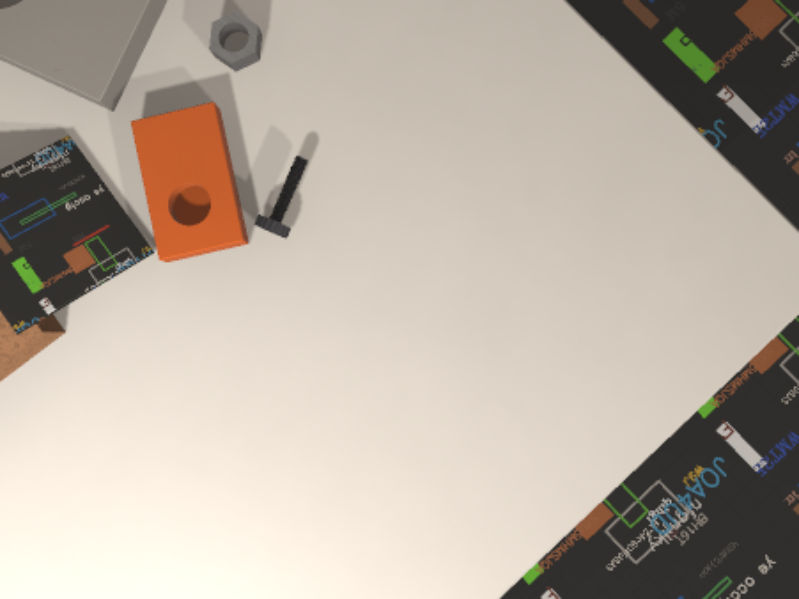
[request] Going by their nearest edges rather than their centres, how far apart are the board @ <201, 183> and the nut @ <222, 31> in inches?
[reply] 0.9 inches
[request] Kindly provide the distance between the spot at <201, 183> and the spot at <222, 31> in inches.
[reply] 3.4 inches
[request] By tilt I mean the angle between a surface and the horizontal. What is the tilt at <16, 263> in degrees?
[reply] 24°
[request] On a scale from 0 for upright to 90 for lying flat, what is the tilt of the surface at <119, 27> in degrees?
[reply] 90°
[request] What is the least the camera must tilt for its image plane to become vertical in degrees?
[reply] 88°
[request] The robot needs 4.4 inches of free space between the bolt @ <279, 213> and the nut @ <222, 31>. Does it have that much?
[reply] No
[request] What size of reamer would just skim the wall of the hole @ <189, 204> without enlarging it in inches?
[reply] 0.9 inches
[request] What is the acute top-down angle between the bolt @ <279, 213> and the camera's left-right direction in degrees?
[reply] 67°
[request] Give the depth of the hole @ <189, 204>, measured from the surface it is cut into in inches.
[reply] 0.4 inches
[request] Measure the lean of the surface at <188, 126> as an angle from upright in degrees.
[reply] 90°
